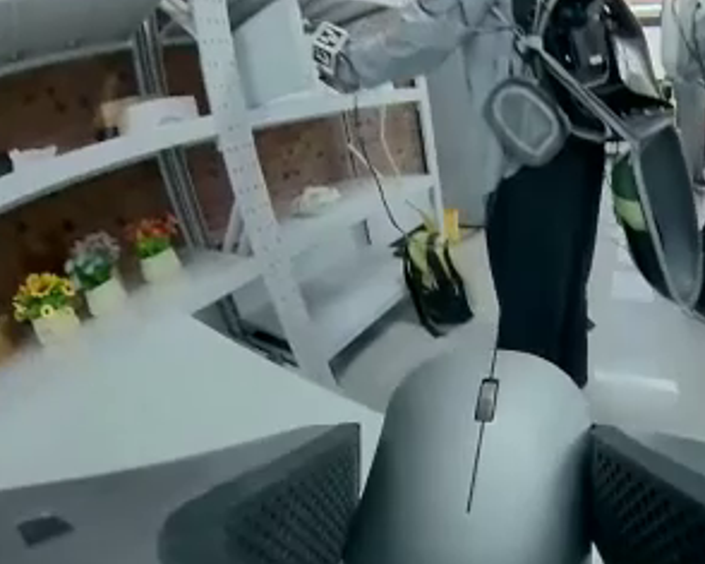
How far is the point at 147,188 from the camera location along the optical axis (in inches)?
57.39

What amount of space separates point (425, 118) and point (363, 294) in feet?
2.931

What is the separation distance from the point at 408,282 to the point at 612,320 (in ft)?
3.082

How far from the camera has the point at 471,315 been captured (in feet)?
5.233

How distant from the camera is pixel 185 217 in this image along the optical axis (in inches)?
61.18

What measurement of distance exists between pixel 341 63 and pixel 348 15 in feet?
3.356

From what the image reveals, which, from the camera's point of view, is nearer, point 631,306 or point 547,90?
point 547,90

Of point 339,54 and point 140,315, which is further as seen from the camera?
point 140,315

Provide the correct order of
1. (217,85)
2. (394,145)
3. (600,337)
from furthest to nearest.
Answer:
(394,145) > (600,337) > (217,85)

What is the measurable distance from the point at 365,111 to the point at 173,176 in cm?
128.8

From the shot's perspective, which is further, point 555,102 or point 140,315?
point 140,315

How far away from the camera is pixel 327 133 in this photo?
2059 millimetres

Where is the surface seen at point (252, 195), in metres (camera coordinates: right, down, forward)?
(-0.306, -0.253, 1.124)

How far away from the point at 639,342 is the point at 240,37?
1.778 metres

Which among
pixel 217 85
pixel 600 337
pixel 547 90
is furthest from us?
pixel 600 337

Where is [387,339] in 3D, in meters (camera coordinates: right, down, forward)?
(0.152, 0.264, 1.688)

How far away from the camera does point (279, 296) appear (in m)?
1.254

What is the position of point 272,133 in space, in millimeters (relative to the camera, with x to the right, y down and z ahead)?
(-438, -742, 1844)

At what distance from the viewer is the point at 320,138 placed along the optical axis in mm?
2037

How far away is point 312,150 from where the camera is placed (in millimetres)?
2024

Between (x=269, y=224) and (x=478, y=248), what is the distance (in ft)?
5.194

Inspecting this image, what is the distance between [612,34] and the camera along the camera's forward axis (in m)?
0.513

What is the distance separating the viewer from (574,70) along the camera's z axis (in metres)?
0.527
